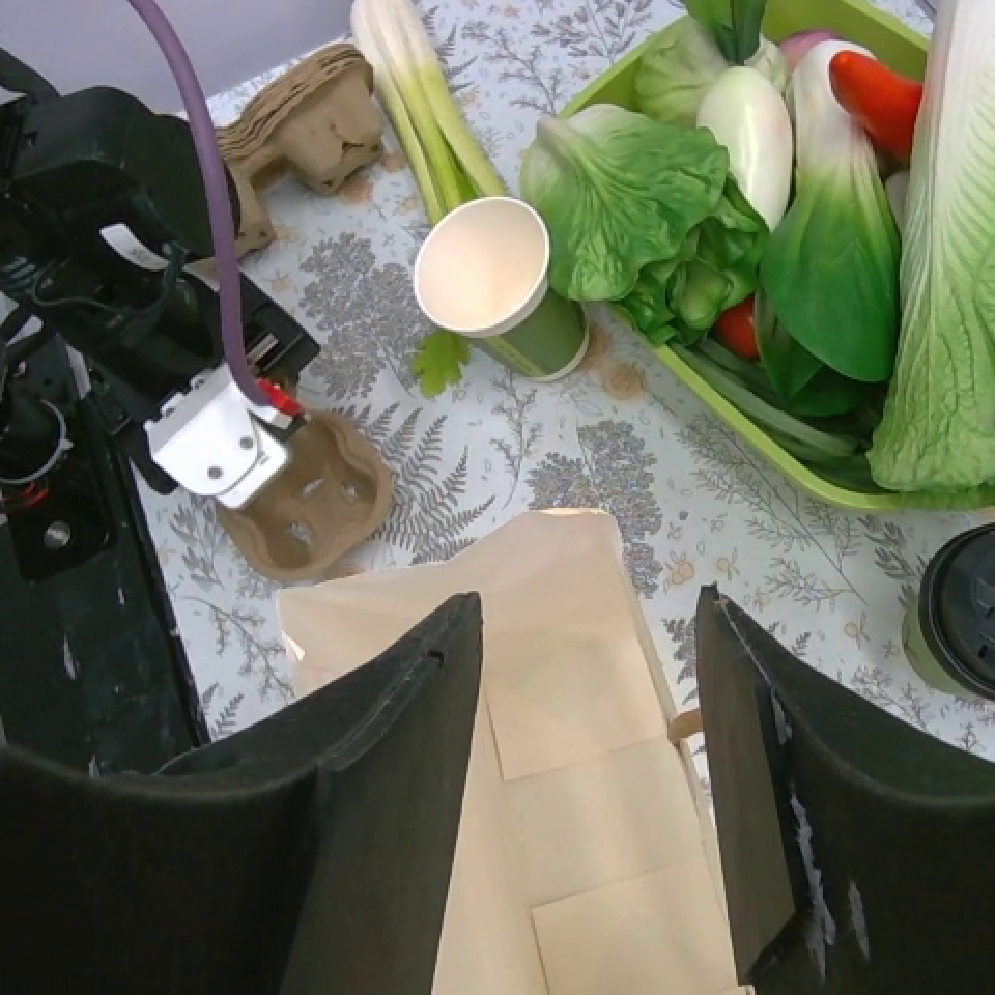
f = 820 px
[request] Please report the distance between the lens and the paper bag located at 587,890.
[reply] Approx. 474 millimeters
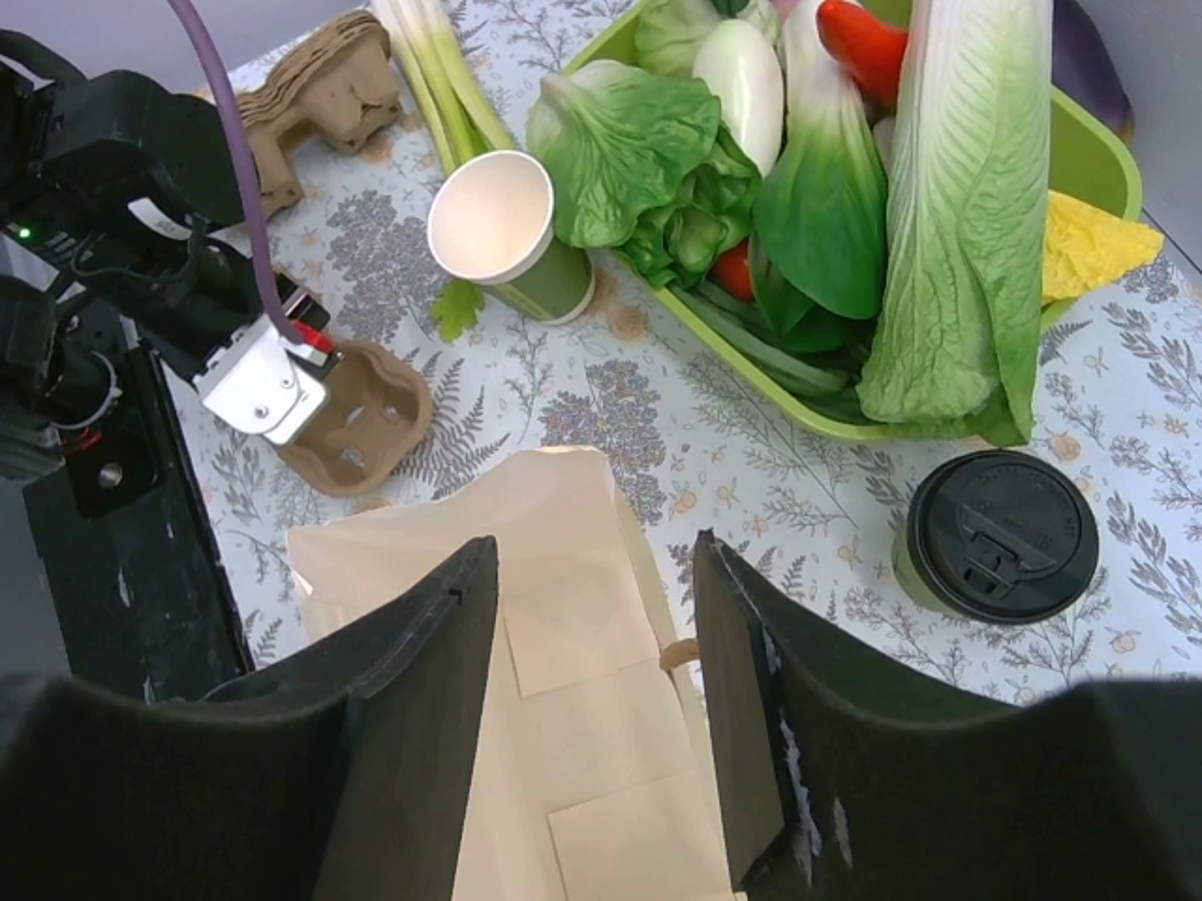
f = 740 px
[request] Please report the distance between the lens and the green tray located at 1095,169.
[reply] Approx. 461 millimeters
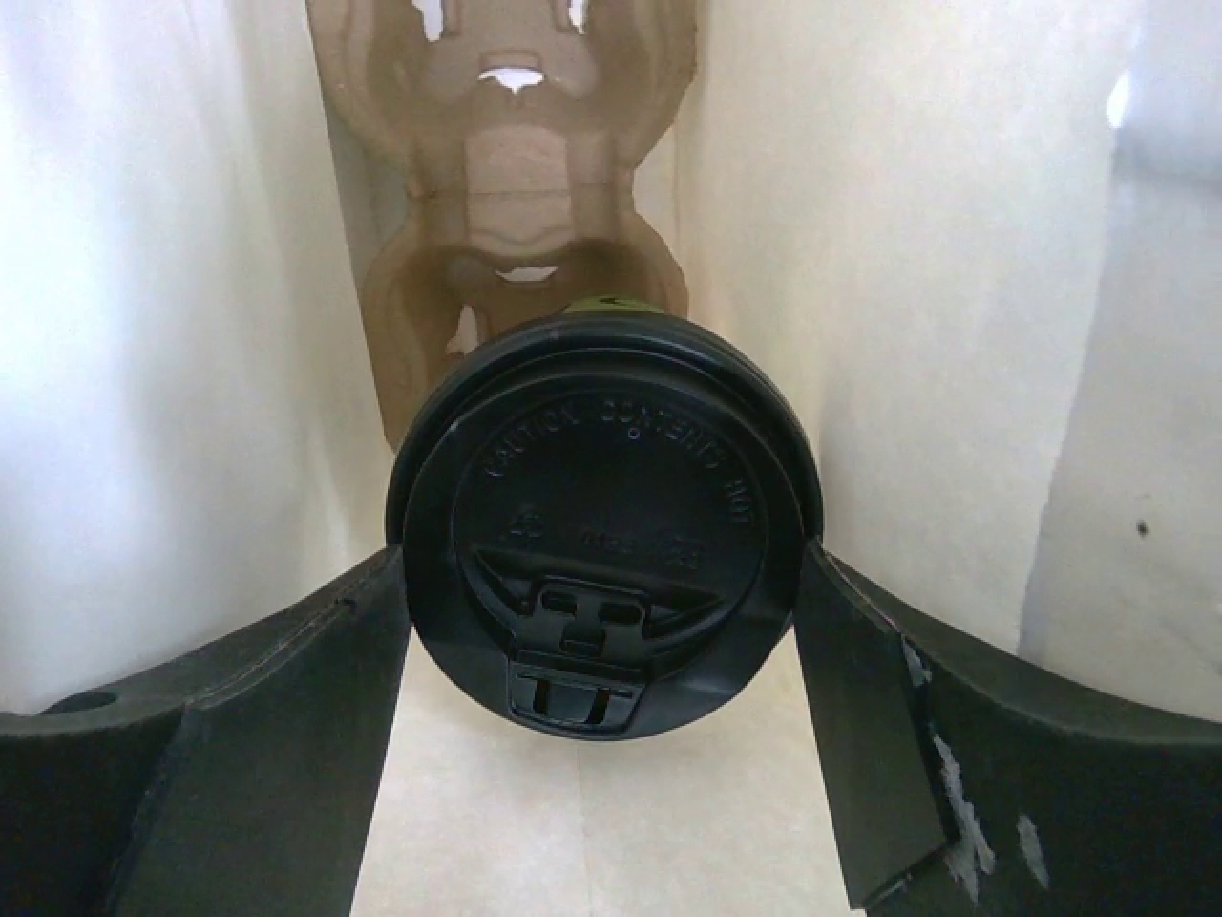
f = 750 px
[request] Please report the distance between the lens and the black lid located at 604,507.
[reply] Approx. 142 millimeters
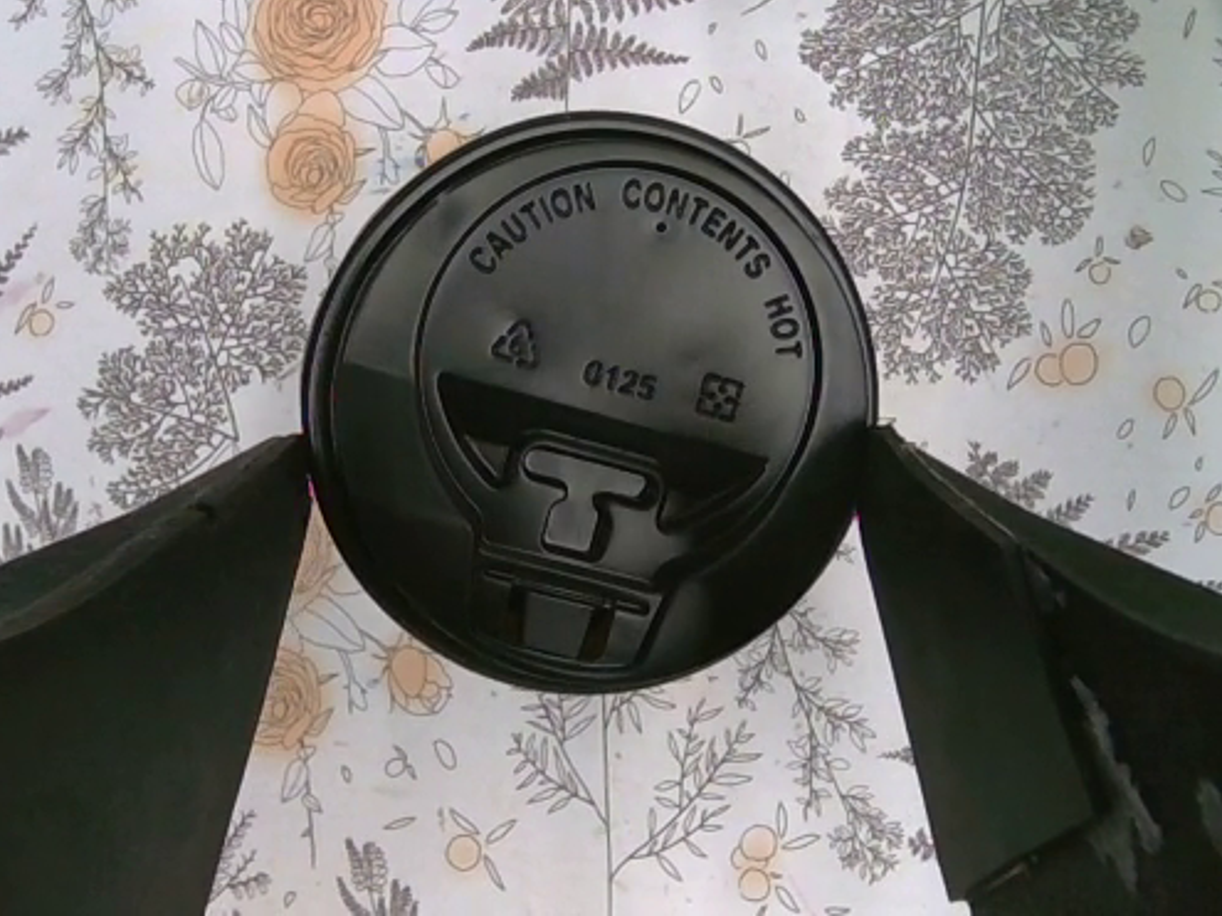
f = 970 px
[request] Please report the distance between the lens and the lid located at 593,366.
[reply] Approx. 142 millimeters
